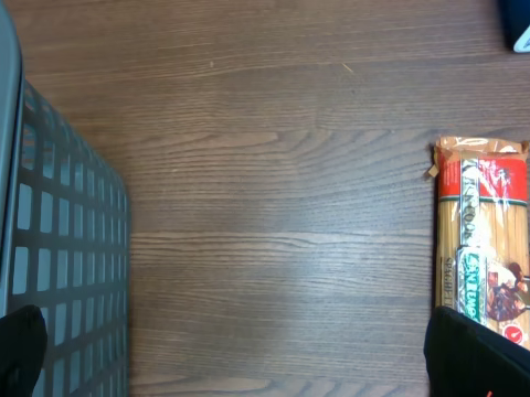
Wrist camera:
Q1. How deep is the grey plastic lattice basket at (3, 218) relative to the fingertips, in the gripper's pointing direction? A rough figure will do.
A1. 7 centimeters ahead.

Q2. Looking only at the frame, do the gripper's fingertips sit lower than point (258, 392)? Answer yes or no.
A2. No.

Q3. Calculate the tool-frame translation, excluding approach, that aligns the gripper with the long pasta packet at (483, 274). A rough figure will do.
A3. It's 25 centimeters right and 15 centimeters down.

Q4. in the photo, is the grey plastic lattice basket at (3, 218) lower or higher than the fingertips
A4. The grey plastic lattice basket at (3, 218) is higher in the photo.

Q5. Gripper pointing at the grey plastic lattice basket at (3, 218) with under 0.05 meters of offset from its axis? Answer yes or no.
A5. no

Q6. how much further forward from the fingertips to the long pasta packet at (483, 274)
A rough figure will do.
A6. I'd say 22 centimeters.

